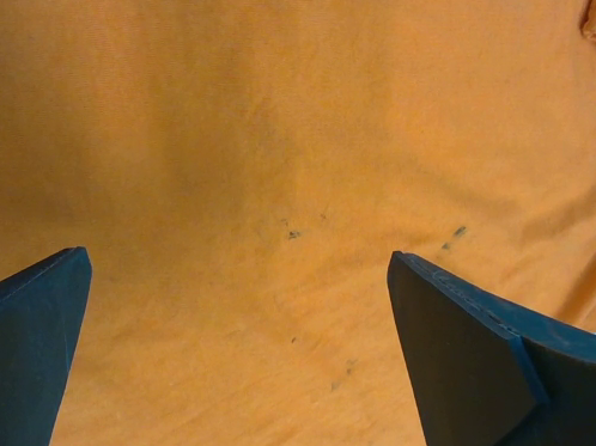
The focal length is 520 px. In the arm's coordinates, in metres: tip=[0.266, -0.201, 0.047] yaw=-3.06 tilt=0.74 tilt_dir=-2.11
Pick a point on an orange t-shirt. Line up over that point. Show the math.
Orange t-shirt: at (248, 97)
Where the gripper would land: (189, 223)
Gap right in the picture ≈ 0.023 m
Gap up in the picture ≈ 0.042 m
Picture right, in the arm's axes = (cos(yaw), sin(yaw)) = (cos(-3.06), sin(-3.06)) = (-0.997, -0.082)
Picture up, in the arm's axes = (-sin(yaw), cos(yaw)) = (0.082, -0.997)
Move = gap right × picture right + gap up × picture up = 0.023 × (-0.997, -0.082) + 0.042 × (0.082, -0.997) = (-0.019, -0.044) m
Goal = tip + move = (0.266, -0.201) + (-0.019, -0.044) = (0.247, -0.245) m
Length of the move = √((-0.019)² + (-0.044)²) = 0.048 m
Lined up before moving (within 0.02 m)? 0.048 ≥ 0.02, so no
